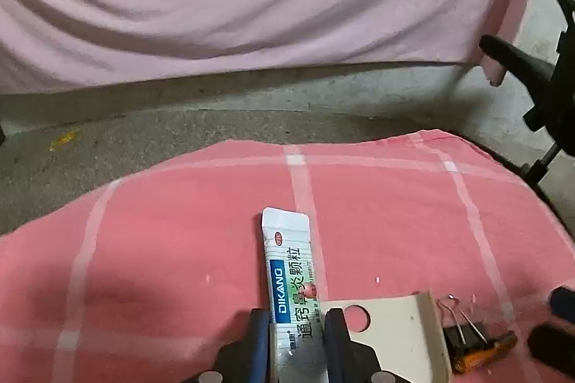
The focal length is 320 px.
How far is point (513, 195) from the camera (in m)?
0.183
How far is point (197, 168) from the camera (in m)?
0.153
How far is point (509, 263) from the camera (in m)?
0.151
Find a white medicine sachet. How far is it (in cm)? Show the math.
Location: (286, 235)
Endpoints: (270, 304), (318, 299)
Span in the image = √((318 − 270)² + (304 − 299)²) = 48 px
Actual span ≈ 1.9 cm
Depth = focal length × actual span ÷ span in the image = 320 × 1.9 ÷ 48 = 12.7 cm
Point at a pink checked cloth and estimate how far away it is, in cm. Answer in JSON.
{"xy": [123, 291], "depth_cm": 10.9}
